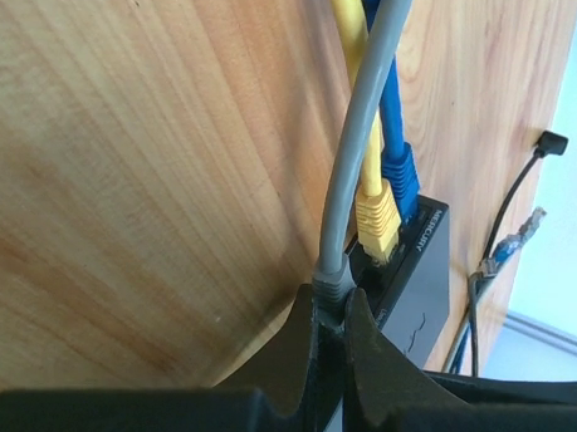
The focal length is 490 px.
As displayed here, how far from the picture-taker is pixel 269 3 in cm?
10.0

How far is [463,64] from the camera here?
0.211 m

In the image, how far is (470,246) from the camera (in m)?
0.372

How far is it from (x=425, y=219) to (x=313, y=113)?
65 mm

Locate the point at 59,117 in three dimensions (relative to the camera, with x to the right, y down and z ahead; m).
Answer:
(-0.032, -0.014, 0.073)

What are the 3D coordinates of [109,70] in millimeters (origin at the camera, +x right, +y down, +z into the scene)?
(-26, -22, 77)

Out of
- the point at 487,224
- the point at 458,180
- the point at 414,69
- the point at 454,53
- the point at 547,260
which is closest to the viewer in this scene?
the point at 414,69

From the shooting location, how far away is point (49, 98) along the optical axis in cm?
7.1

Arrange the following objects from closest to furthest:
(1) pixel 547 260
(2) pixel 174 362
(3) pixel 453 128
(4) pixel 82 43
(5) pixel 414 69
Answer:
(4) pixel 82 43
(2) pixel 174 362
(5) pixel 414 69
(3) pixel 453 128
(1) pixel 547 260

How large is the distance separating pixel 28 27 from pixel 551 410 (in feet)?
0.235

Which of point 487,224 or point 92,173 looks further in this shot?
point 487,224

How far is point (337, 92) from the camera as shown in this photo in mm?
133

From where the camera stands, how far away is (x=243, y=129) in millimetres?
106

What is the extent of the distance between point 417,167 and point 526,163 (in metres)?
0.315

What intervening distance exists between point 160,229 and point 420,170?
0.143 metres

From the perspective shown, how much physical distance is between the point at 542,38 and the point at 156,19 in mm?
336

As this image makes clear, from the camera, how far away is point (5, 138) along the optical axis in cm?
6.8

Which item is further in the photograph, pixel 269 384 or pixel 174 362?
pixel 174 362

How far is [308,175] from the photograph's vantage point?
5.30 inches

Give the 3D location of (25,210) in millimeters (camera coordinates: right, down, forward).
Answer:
(-37, -1, 73)

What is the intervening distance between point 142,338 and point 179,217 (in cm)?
2.6

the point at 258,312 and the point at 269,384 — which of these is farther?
the point at 258,312

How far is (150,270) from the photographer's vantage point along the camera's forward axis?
3.81 inches
